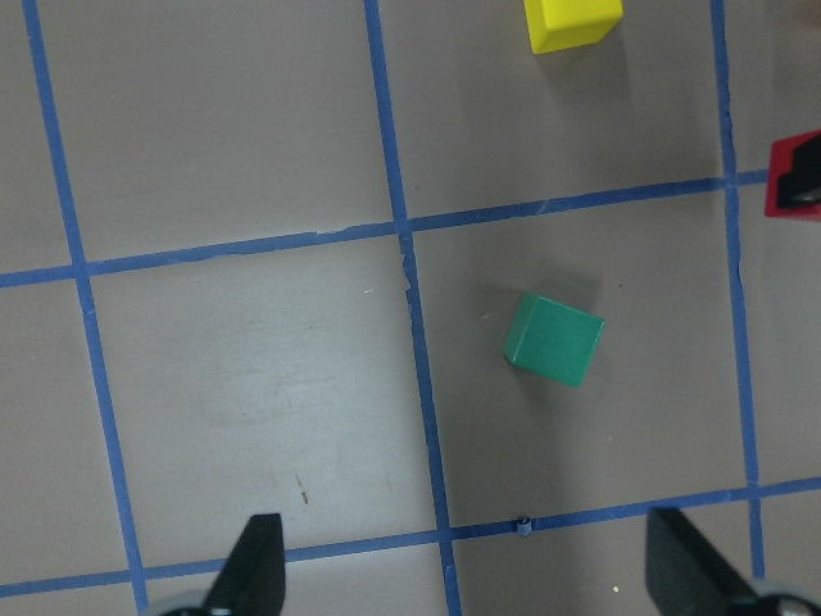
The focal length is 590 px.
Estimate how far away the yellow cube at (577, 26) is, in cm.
38.6
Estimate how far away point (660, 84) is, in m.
0.425
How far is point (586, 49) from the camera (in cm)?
42.1
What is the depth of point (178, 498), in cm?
45.6
